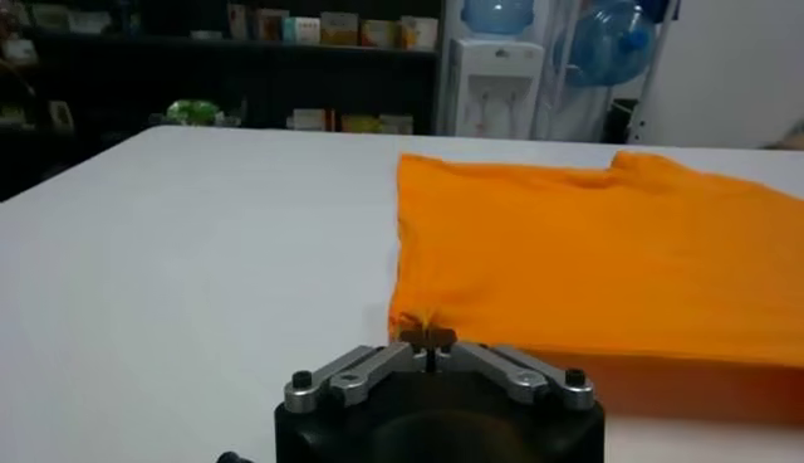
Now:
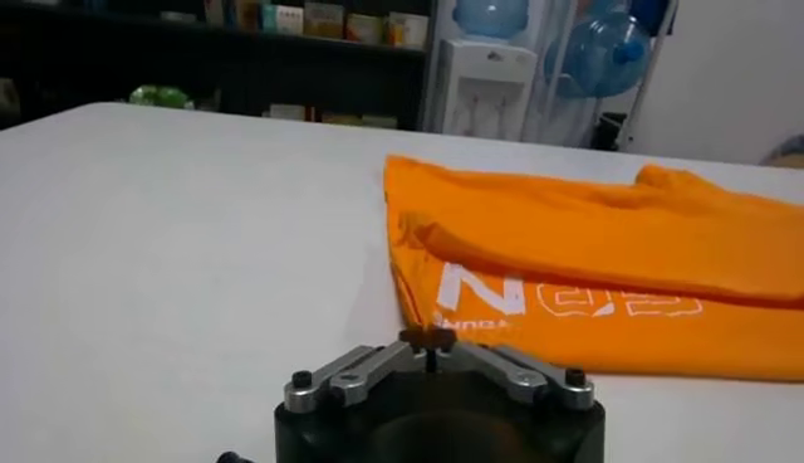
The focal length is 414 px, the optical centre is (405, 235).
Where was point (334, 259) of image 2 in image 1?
[356, 246]
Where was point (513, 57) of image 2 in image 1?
[520, 52]
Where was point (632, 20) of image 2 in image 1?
[637, 9]
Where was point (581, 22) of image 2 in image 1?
[586, 13]
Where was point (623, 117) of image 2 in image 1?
[634, 103]
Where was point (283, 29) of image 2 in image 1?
[301, 40]
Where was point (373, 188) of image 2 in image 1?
[386, 188]
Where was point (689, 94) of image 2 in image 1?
[702, 76]
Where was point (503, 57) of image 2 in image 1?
[510, 53]
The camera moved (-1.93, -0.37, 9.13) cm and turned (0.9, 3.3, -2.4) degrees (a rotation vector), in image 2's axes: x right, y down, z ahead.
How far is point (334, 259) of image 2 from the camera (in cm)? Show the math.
Match in image 1: (356, 246)
Lens distortion: small
Corrected for the turn = (356, 246) rotated by (-0.9, -3.3, 2.4) degrees = (331, 250)
Shift in y = 250 − 259 = -9 px, too small to triangulate
Depth by eye ≈ 30.8 cm
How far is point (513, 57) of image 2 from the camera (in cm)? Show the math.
Match in image 1: (520, 52)
Lens distortion: small
Corrected for the turn = (520, 52) rotated by (-0.9, -3.3, 2.4) degrees = (501, 67)
Shift in x = 501 − 513 = -12 px
Pixels from centre = 501 − 405 = 96 px
Depth = (focal length × move right − pixels from centre × move ahead) / shift = (414 × (-1.93) − 96 × 9.13) / (-12) = (-799.02 − 876.48) / (-12) = -1675.5 / (-12) = 139.6 cm
